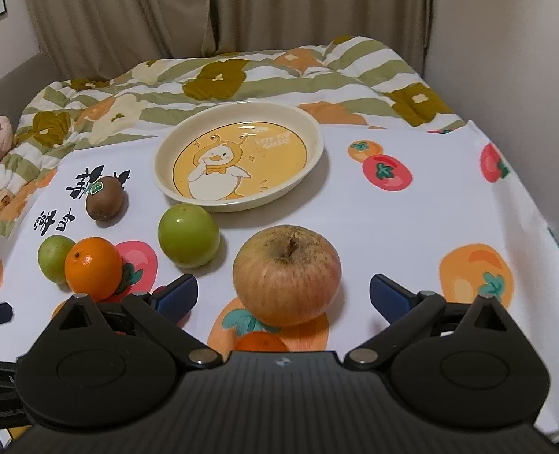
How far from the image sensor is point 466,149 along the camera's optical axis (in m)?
0.304

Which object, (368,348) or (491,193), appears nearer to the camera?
(368,348)

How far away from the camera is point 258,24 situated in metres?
1.031

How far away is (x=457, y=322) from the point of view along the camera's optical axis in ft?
0.255

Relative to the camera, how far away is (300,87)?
2.464 feet

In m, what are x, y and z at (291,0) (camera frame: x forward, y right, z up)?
(0.938, 0.051, 1.042)

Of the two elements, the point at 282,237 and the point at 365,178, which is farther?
the point at 365,178

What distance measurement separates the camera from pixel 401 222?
0.251 m

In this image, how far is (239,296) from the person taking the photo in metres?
0.177

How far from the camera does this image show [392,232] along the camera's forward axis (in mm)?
245

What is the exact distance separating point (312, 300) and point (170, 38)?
138.3cm

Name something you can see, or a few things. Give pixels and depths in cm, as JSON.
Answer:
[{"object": "duck-printed plate", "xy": [316, 128], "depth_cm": 29.7}, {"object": "russet apple", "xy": [287, 274], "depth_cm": 16.0}, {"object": "worktop", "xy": [406, 225], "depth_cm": 24.8}]

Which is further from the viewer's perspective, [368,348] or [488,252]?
[488,252]

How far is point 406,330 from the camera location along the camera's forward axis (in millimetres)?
68

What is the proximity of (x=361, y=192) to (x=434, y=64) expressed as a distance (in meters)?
1.212

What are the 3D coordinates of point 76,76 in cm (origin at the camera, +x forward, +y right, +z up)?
(112.9, -126.5, 90.6)

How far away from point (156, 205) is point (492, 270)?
14.40 inches

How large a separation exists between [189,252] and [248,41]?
50.57 inches
